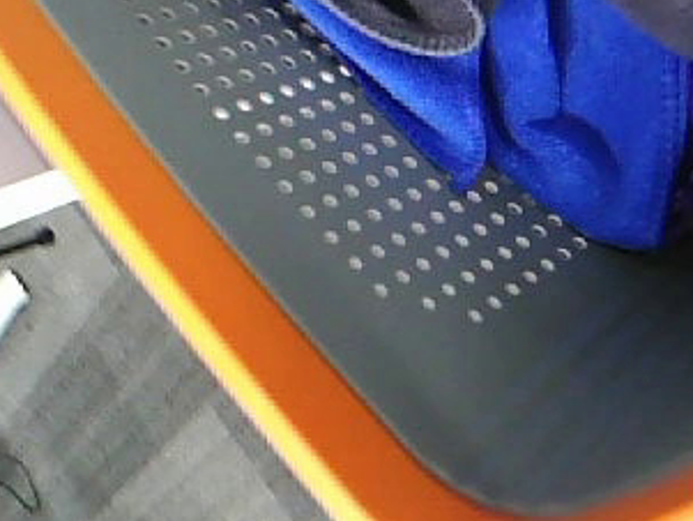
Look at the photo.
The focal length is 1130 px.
- Now find how far the point at [314, 418] is from the point at [341, 261]. [cm] Roughly is fine. Say it as you would aloud.
- Six centimetres
- depth of the point at [392, 393]
[cm] Roughly is fine. Say it as you would aloud.
- Thirty-one centimetres
- Estimate the camera's range to the point at [17, 459]. [cm] Roughly is fine. Say it as you would aloud.
- Two hundred thirty-seven centimetres
- Who's farther from the camera here, the point at [116, 44] or the point at [77, 346]?
- The point at [77, 346]
- Which of these is closer to the viewer: the point at [341, 261] or the point at [263, 457]?
- The point at [341, 261]
